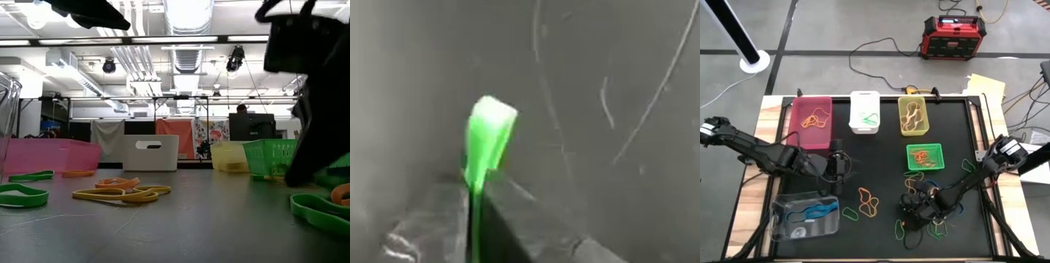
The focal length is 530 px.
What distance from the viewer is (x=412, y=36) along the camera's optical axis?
12.1cm

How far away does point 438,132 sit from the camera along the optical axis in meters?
0.118

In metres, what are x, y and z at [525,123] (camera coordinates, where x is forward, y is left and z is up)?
(0.122, 0.001, 0.002)

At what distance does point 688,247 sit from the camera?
12.2 cm

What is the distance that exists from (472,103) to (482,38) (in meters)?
0.016

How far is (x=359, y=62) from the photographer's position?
0.118 meters

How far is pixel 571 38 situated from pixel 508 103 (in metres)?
0.022

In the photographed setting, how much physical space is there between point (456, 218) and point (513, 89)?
0.048 meters

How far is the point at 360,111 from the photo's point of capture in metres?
0.116

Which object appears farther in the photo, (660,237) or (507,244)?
(660,237)

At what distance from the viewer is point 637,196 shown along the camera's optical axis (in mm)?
123

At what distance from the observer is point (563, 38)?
12.7 cm

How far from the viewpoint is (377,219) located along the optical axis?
0.369ft

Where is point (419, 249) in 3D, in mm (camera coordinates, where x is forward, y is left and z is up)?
(71, 14, -16)

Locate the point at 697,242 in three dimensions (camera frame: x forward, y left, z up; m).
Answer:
(0.123, -0.036, -0.024)

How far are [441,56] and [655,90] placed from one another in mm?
50

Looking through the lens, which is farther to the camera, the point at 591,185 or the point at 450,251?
the point at 591,185

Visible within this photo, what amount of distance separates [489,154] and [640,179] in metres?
0.036

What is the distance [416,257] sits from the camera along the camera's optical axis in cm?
6.8

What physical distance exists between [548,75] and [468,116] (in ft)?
0.069

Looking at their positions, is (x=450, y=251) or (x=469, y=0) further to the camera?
(x=469, y=0)
